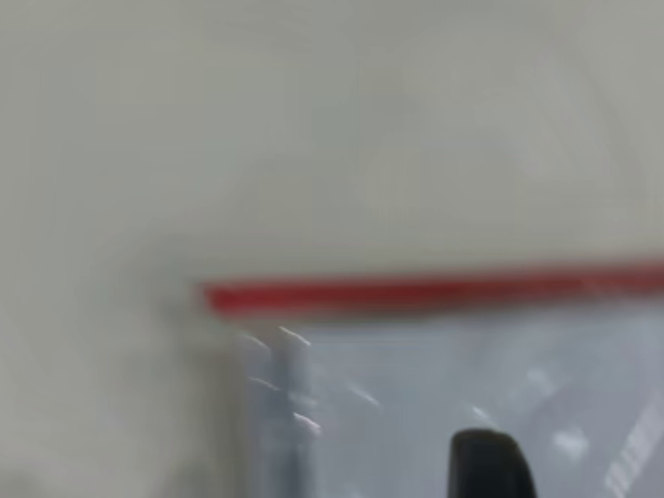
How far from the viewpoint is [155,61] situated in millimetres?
313

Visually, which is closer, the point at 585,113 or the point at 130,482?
the point at 130,482

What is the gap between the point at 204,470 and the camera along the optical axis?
0.287 meters

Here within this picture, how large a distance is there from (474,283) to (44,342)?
138mm

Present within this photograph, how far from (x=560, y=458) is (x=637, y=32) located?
0.169 meters

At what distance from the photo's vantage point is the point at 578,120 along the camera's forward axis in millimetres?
372

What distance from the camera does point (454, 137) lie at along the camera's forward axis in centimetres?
34.9

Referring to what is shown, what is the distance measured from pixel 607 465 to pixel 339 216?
12.0 cm

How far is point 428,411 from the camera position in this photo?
317 millimetres

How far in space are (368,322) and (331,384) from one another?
0.024 meters

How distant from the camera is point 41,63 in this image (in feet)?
0.977

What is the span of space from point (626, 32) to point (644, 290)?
101mm

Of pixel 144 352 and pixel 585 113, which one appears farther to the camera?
pixel 585 113

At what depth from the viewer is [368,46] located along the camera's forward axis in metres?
0.347

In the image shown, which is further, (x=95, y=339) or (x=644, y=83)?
(x=644, y=83)

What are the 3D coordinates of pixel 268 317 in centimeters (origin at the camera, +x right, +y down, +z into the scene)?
(-1.9, 2.0, 30.4)

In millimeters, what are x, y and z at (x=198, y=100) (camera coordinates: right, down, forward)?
(-41, -46, 315)

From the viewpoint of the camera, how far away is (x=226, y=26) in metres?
0.326

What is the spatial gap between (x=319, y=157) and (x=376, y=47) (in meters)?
0.047

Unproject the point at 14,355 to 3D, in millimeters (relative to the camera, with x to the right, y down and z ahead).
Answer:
(-84, 28, 274)

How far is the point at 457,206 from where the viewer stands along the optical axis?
0.342m
